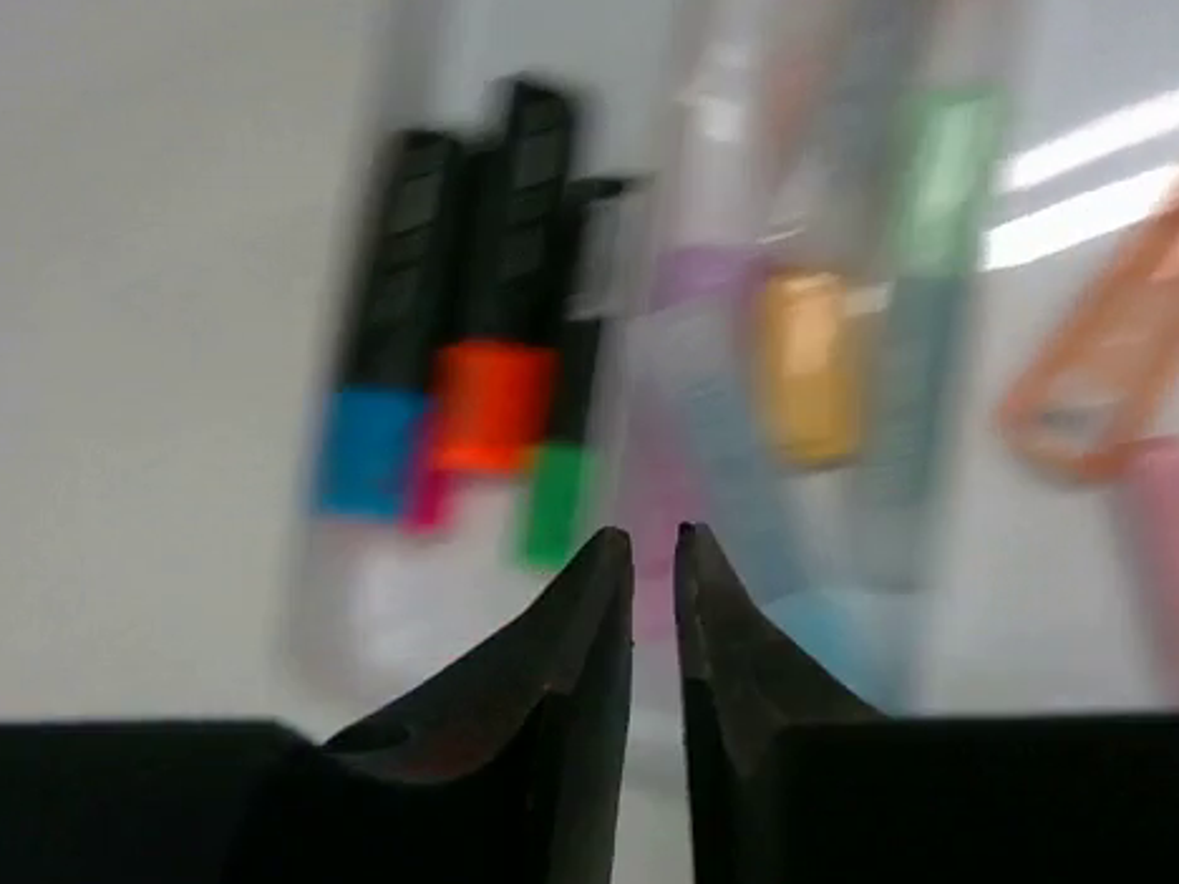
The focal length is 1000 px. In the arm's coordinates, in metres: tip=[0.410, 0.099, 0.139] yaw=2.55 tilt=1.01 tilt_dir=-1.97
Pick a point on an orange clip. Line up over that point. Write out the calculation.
Orange clip: at (1139, 311)
Where the gripper would land: (785, 538)
Offset right in the image ≈ 0.082 m
Offset up in the image ≈ 0.050 m
Image right, in the arm's axes = (cos(yaw), sin(yaw)) = (cos(2.55), sin(2.55)) = (-0.830, 0.558)
Image up, in the arm's axes = (-sin(yaw), cos(yaw)) = (-0.558, -0.830)
Move = offset right × image right + offset up × image up = 0.082 × (-0.830, 0.558) + 0.050 × (-0.558, -0.830) = (-0.096, 0.004) m
Goal = tip + move = (0.410, 0.099) + (-0.096, 0.004) = (0.314, 0.103) m
Distance to move = √((-0.096)² + 0.004²) = 0.096 m
Already lined up (within 0.02 m)? 0.096 ≥ 0.02, so no
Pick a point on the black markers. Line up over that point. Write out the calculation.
Black markers: at (472, 376)
Where the gripper would land: (785, 538)
Offset right in the image ≈ -0.078 m
Offset up in the image ≈ 0.041 m
Image right, in the arm's axes = (cos(yaw), sin(yaw)) = (cos(2.55), sin(2.55)) = (-0.830, 0.558)
Image up, in the arm's axes = (-sin(yaw), cos(yaw)) = (-0.558, -0.830)
Move = offset right × image right + offset up × image up = -0.078 × (-0.830, 0.558) + 0.041 × (-0.558, -0.830) = (0.042, -0.078) m
Goal = tip + move = (0.410, 0.099) + (0.042, -0.078) = (0.452, 0.021) m
Distance to move = √(0.042² + (-0.078)²) = 0.089 m
Already lined up (within 0.02 m)? 0.089 ≥ 0.02, so no
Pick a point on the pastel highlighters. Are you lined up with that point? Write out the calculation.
Pastel highlighters: at (933, 207)
Where the gripper would land: (785, 538)
Offset right in the image ≈ 0.038 m
Offset up in the image ≈ 0.076 m
Image right, in the arm's axes = (cos(yaw), sin(yaw)) = (cos(2.55), sin(2.55)) = (-0.830, 0.558)
Image up, in the arm's axes = (-sin(yaw), cos(yaw)) = (-0.558, -0.830)
Move = offset right × image right + offset up × image up = 0.038 × (-0.830, 0.558) + 0.076 × (-0.558, -0.830) = (-0.074, -0.042) m
Goal = tip + move = (0.410, 0.099) + (-0.074, -0.042) = (0.336, 0.057) m
Distance to move = √((-0.074)² + (-0.042)²) = 0.085 m
Lined up (within 0.02 m)? 0.085 ≥ 0.02, so no
